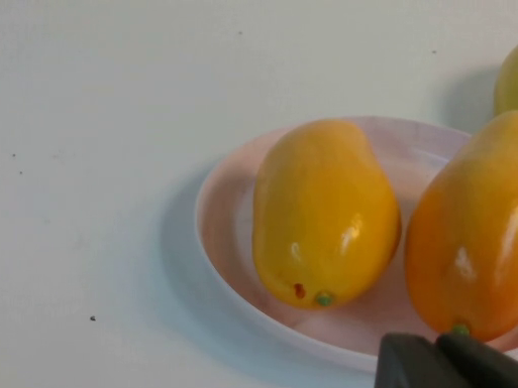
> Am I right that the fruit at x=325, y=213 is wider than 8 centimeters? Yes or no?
no
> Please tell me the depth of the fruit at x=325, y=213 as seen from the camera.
~0.244 meters
